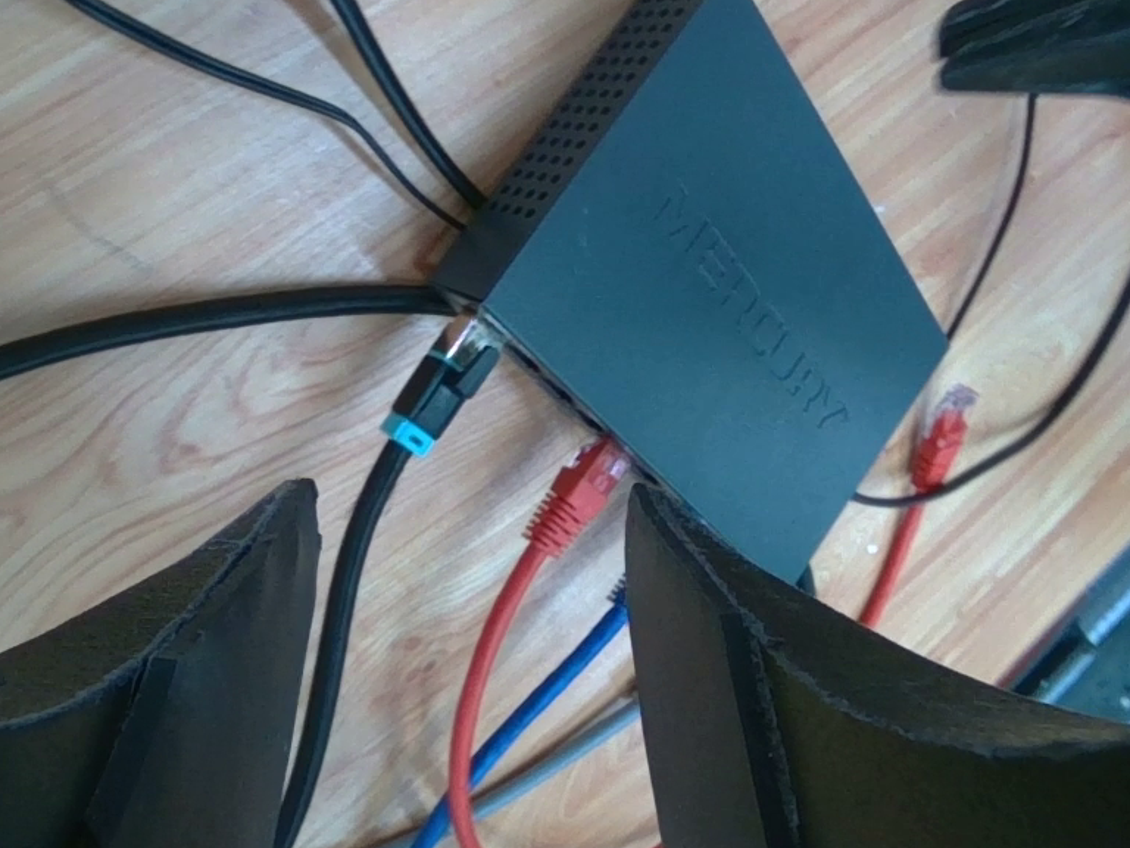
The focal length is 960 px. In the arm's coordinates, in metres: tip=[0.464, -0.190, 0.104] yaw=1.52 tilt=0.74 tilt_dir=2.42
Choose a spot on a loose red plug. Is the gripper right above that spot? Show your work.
Loose red plug: pixel (937, 436)
Going straight down, the gripper lands at: (285, 365)
Offset right in the picture ≈ 0.246 m
Offset up in the picture ≈ -0.060 m
Picture right, in the arm's axes = (cos(yaw), sin(yaw)) = (cos(1.52), sin(1.52)) = (0.051, 0.999)
Picture up, in the arm's axes = (-sin(yaw), cos(yaw)) = (-0.999, 0.051)
Move = offset right × picture right + offset up × picture up = 0.246 × (0.051, 0.999) + (-0.060) × (-0.999, 0.051) = (0.072, 0.243) m
New position = tip + move = (0.464, -0.190) + (0.072, 0.243) = (0.536, 0.053) m
Length of the move = √(0.072² + 0.243²) = 0.253 m
Lined up (within 0.02 m)? 0.253 ≥ 0.02, so no
